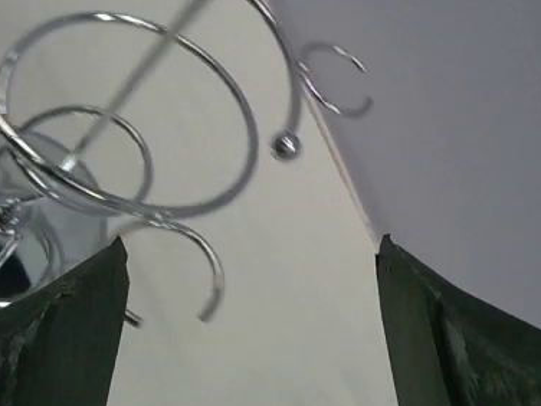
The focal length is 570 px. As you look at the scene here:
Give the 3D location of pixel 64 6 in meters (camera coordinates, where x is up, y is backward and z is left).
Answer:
(0.179, -0.507, 0.188)

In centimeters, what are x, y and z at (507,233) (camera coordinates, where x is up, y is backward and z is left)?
(-2.9, -52.8, -22.2)

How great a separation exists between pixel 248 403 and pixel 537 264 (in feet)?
0.945

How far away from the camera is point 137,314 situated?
451 mm

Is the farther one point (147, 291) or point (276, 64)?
point (276, 64)

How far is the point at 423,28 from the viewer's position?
0.536 meters

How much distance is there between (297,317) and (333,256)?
0.083m

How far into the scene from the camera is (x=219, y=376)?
1.549 feet

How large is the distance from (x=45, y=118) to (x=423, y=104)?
1.156 feet

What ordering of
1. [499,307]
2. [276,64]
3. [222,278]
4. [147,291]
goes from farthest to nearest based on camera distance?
[276,64]
[499,307]
[222,278]
[147,291]

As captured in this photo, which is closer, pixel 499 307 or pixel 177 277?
pixel 177 277

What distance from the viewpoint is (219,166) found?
1.791ft

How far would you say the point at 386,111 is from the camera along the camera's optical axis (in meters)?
0.593

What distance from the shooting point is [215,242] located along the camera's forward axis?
0.514 meters

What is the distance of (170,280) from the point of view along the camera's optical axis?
0.476 meters

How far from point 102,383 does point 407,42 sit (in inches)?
19.65

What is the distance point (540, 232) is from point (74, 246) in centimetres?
39.8

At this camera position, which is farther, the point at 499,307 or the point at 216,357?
the point at 499,307

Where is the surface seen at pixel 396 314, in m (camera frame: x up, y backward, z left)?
(-0.025, -0.126, -0.028)

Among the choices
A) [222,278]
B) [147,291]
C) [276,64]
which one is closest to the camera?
[147,291]

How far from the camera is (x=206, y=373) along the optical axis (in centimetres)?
46.6

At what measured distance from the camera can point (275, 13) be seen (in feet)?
2.203

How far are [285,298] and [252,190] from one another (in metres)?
0.109
